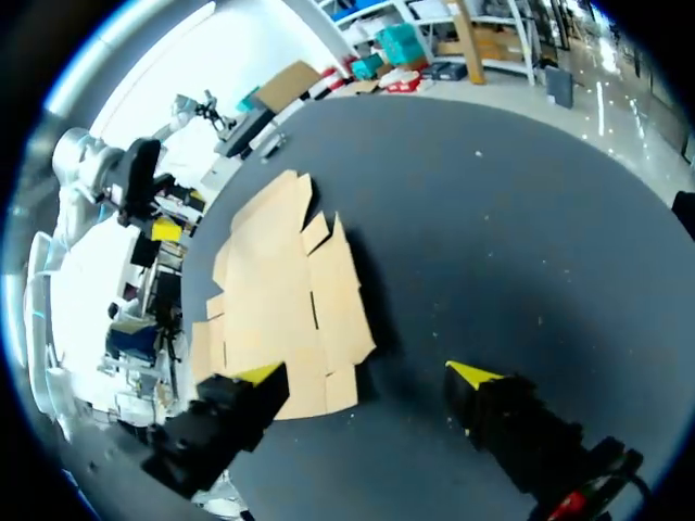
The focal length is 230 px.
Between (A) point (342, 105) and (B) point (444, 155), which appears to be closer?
(B) point (444, 155)

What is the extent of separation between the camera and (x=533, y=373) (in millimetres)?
120

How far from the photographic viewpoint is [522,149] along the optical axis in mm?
179

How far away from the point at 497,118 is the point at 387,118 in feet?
0.60

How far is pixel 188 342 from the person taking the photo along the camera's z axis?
38.6 cm

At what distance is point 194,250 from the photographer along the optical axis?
1.787ft

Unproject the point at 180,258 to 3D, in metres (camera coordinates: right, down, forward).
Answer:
(-1.991, -0.220, 1.882)

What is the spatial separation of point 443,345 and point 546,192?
0.18 m

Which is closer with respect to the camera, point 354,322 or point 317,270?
point 354,322

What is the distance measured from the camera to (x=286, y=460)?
0.18 m

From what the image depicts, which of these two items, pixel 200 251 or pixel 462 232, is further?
pixel 200 251

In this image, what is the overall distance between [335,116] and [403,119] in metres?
0.20

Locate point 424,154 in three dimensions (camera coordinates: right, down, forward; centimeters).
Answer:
(7.4, -15.3, 24.3)

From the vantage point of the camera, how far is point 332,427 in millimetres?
177

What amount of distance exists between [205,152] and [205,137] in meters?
0.20

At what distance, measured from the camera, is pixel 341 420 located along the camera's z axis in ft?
0.58

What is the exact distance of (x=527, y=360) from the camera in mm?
126

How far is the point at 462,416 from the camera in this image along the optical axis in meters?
0.08

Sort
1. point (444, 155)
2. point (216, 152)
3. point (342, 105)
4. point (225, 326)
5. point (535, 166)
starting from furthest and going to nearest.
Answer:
point (216, 152) > point (342, 105) > point (225, 326) > point (444, 155) > point (535, 166)

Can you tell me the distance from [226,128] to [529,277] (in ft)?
5.90

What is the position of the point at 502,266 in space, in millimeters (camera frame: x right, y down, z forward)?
(112, -10, 160)

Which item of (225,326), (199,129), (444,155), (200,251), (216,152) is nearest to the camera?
(444,155)

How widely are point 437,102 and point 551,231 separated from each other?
283 millimetres
